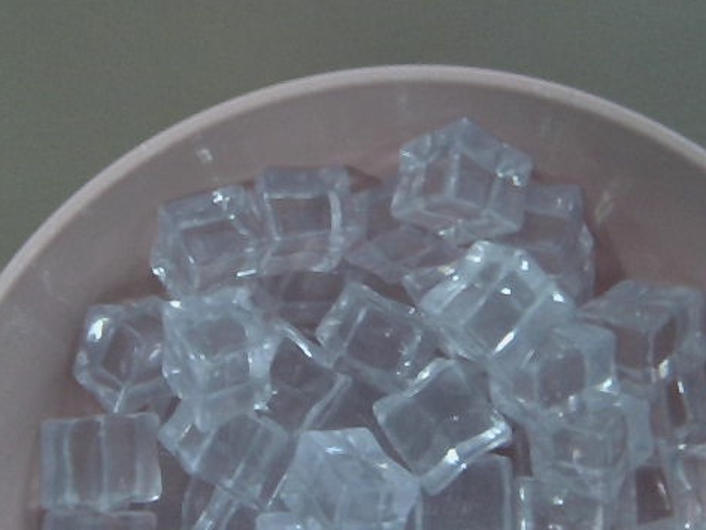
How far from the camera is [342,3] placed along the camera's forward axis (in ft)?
0.792

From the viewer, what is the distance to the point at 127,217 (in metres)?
0.148

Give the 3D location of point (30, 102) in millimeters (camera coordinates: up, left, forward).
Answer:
(57, 113, 238)

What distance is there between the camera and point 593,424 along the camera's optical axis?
167 millimetres

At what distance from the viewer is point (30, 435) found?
0.516ft

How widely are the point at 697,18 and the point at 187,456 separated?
0.716 ft

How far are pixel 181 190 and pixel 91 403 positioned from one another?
5.7 cm

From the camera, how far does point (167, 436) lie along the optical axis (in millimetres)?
167

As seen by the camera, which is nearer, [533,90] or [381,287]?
[533,90]

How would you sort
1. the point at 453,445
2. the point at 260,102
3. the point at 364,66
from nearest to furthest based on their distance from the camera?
1. the point at 260,102
2. the point at 453,445
3. the point at 364,66

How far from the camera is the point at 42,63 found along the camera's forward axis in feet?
0.787

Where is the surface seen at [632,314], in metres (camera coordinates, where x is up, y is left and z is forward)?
(-0.012, -0.067, 0.169)

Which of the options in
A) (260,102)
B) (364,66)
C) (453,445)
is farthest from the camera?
(364,66)

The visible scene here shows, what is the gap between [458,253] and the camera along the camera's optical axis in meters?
0.163

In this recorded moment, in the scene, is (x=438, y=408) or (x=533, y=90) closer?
(x=533, y=90)

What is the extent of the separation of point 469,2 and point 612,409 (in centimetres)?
14.7

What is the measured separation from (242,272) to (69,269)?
38mm

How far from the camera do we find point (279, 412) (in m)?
0.168

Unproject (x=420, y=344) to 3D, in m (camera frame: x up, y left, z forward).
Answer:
(-0.019, -0.016, 0.166)

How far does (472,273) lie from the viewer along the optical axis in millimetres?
162

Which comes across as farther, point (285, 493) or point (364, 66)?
point (364, 66)

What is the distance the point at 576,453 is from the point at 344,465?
56 millimetres

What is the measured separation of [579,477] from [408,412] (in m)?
0.044
